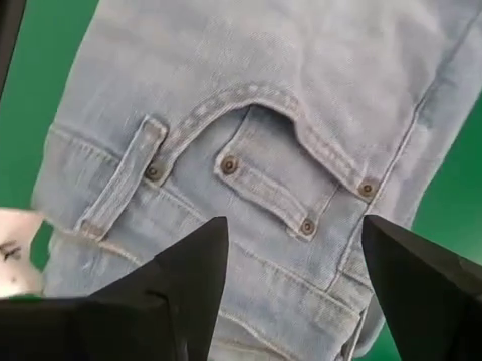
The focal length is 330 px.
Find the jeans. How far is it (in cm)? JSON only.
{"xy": [367, 90], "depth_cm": 19.5}
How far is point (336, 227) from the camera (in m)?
0.187
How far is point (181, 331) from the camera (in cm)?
6.2
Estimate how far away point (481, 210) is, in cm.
29.8
